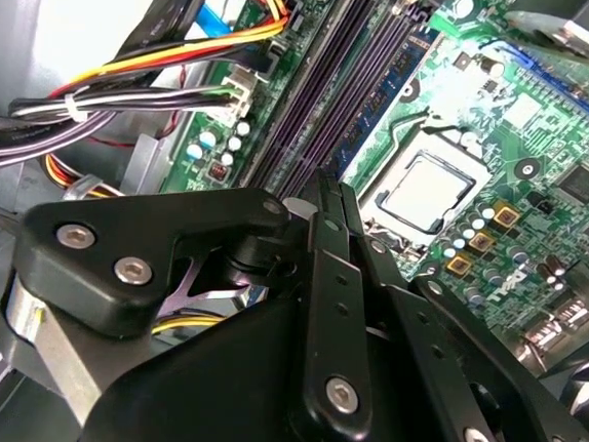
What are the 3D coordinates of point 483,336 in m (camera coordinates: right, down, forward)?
(0.051, 0.031, 0.107)

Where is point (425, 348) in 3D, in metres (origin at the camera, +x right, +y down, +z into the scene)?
(0.028, 0.027, 0.085)

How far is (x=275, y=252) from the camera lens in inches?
4.42

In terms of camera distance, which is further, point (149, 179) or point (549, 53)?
point (149, 179)

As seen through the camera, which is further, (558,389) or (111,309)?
(558,389)

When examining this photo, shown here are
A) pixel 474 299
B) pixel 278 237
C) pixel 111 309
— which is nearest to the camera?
pixel 111 309

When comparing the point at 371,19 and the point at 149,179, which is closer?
the point at 371,19

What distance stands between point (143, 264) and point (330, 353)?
0.04m

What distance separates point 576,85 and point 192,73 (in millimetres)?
159

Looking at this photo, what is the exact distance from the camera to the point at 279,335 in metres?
0.08

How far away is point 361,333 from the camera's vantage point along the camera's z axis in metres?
0.08

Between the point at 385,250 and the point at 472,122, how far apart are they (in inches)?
3.92

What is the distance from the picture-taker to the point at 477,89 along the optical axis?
18.4cm

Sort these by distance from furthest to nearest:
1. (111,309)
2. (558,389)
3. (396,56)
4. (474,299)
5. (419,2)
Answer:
(474,299)
(558,389)
(396,56)
(419,2)
(111,309)

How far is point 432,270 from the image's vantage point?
23.5cm

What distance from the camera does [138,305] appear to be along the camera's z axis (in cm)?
7.1

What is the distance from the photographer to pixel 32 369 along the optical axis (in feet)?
0.28

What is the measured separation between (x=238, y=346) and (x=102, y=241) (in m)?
0.03

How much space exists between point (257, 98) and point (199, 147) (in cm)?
3.8

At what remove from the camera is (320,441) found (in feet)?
0.20

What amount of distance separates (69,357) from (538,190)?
0.22 m

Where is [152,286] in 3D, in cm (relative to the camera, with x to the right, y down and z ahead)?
(-2.6, 1.2, 7.5)

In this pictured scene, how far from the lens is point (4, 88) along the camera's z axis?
0.21 meters
